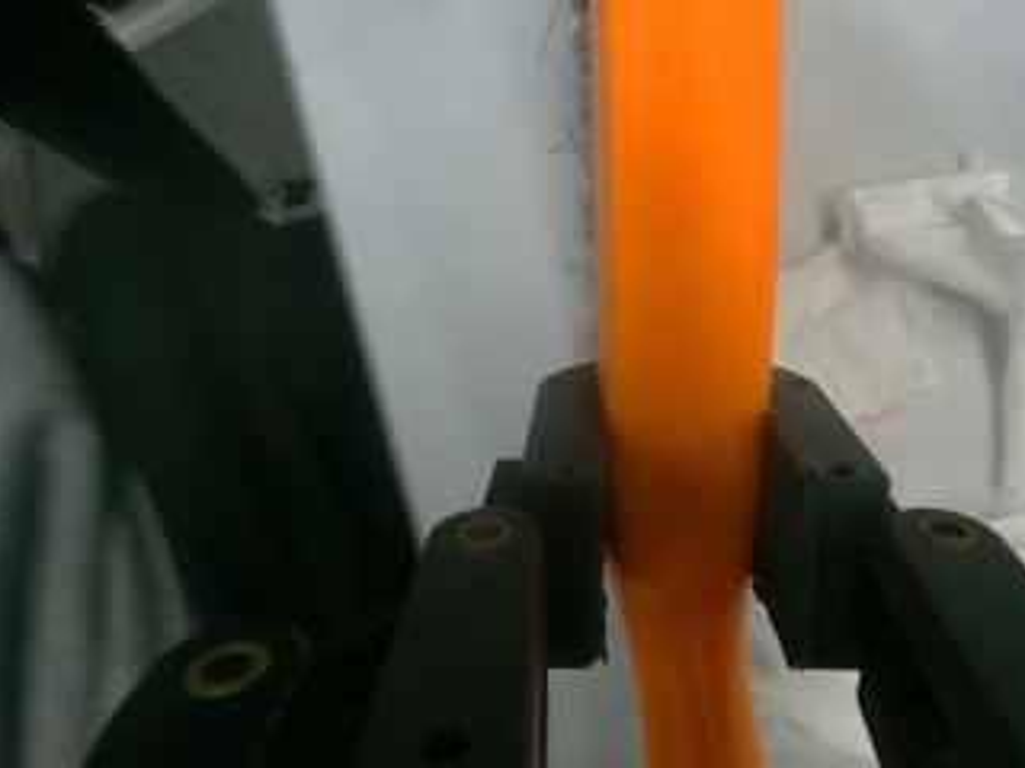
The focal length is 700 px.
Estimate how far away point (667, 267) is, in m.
0.09
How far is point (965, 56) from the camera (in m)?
0.16
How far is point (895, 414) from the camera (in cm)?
15.0
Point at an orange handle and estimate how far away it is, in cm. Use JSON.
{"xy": [683, 52], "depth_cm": 8.0}
